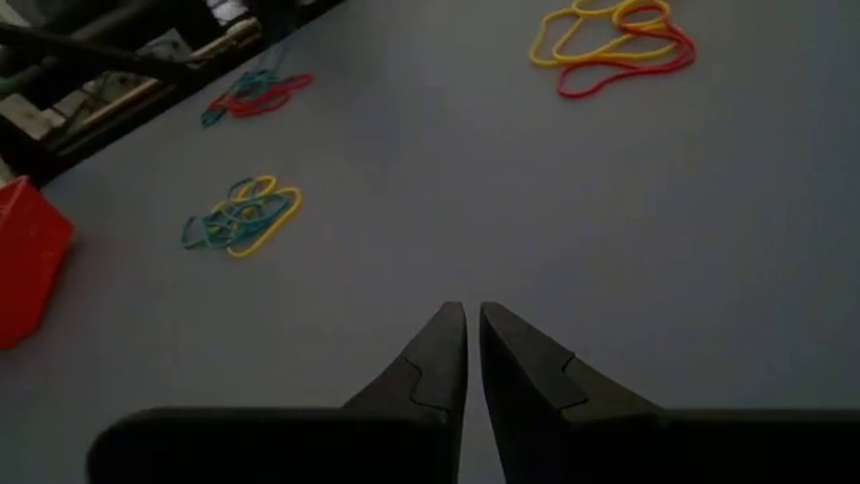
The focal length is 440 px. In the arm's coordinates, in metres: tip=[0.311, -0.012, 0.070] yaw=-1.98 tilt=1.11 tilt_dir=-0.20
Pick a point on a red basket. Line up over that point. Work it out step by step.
Red basket: at (36, 229)
Where the gripper would land: (544, 424)
Error right in the image: about -0.396 m
Error up in the image: about 0.197 m
Image right, in the arm's axes = (cos(yaw), sin(yaw)) = (cos(-1.98), sin(-1.98)) = (-0.398, -0.917)
Image up, in the arm's axes = (-sin(yaw), cos(yaw)) = (0.917, -0.398)
Move = error right * image right + error up * image up = -0.396 * (-0.398, -0.917) + 0.197 * (0.917, -0.398) = (0.338, 0.285) m
Target = tip + move = (0.311, -0.012) + (0.338, 0.285) = (0.649, 0.273) m
Length of the move = sqrt(0.338^2 + 0.285^2) = 0.442 m
Already lined up (within 0.02 m)? 0.442 >= 0.02, so no
